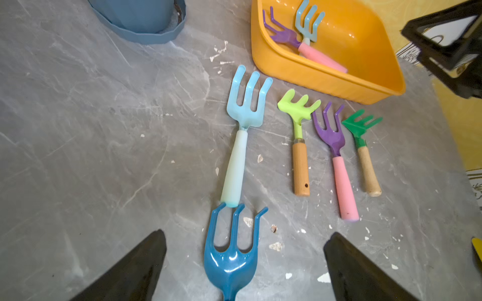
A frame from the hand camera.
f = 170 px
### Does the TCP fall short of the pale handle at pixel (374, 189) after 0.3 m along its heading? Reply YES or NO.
NO

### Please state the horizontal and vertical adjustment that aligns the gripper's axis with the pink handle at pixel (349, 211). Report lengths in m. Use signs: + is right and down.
(0.173, 0.124)

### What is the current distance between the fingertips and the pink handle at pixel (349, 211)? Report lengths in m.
0.252

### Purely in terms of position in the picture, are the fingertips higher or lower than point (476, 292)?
higher

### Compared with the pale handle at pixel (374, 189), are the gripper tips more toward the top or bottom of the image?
bottom

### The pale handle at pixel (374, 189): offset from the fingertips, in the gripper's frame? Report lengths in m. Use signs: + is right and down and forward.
(0.236, 0.114, 0.173)

